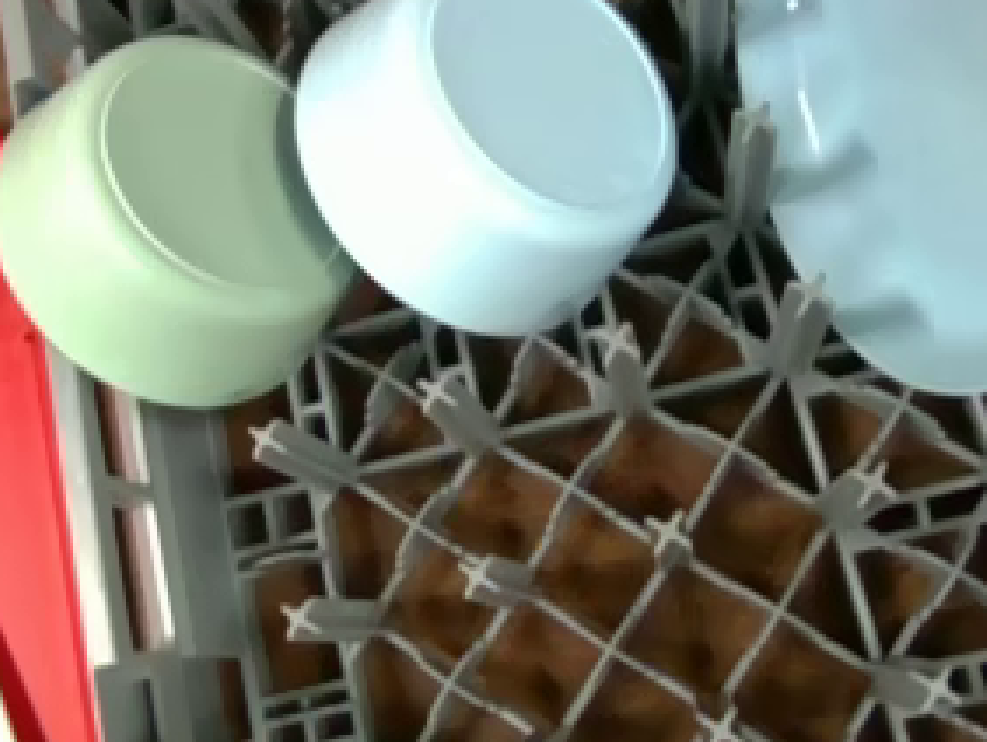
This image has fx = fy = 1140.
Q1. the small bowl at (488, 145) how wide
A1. The span of the small bowl at (488, 145) from edge to edge is 10.1cm.

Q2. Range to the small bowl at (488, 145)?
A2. From the lens, the small bowl at (488, 145) is about 30.5cm away.

